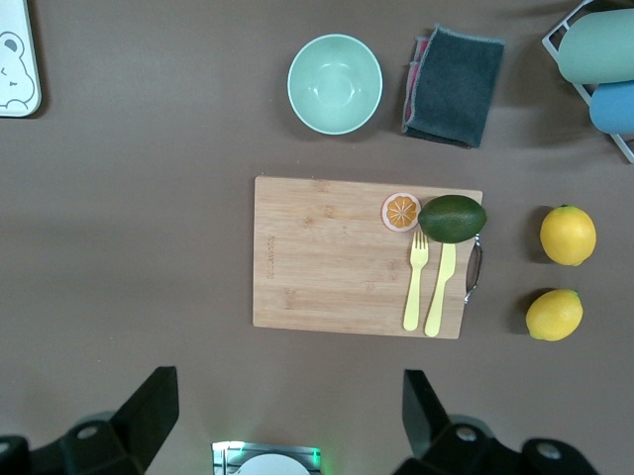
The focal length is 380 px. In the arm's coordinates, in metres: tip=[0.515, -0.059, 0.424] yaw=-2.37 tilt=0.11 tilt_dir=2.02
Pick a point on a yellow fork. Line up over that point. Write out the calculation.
Yellow fork: pixel (419, 256)
Spot straight below the gripper: (319, 217)
Offset right in the picture ~ 0.147 m
Offset up in the picture ~ -0.058 m
Picture right, in the arm's axes = (cos(yaw), sin(yaw)) = (cos(-2.37), sin(-2.37)) = (-0.717, -0.697)
Picture up, in the arm's axes = (-sin(yaw), cos(yaw)) = (0.697, -0.717)
Move = offset right * picture right + offset up * picture up = 0.147 * (-0.717, -0.697) + (-0.058) * (0.697, -0.717) = (-0.146, -0.061) m
Target = tip + move = (0.515, -0.059) + (-0.146, -0.061) = (0.369, -0.120) m
Length of the move = sqrt((-0.146)**2 + (-0.061)**2) = 0.158 m
Already lined up (within 0.02 m)? 0.158 >= 0.02, so no
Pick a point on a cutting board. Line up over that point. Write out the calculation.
Cutting board: pixel (333, 271)
Spot straight below the gripper: (319, 217)
Offset right in the picture ~ 0.020 m
Offset up in the picture ~ -0.084 m
Picture right, in the arm's axes = (cos(yaw), sin(yaw)) = (cos(-2.37), sin(-2.37)) = (-0.717, -0.697)
Picture up, in the arm's axes = (-sin(yaw), cos(yaw)) = (0.697, -0.717)
Move = offset right * picture right + offset up * picture up = 0.020 * (-0.717, -0.697) + (-0.084) * (0.697, -0.717) = (-0.073, 0.046) m
Target = tip + move = (0.515, -0.059) + (-0.073, 0.046) = (0.442, -0.013) m
Length of the move = sqrt((-0.073)**2 + 0.046**2) = 0.086 m
Already lined up (within 0.02 m)? 0.086 >= 0.02, so no
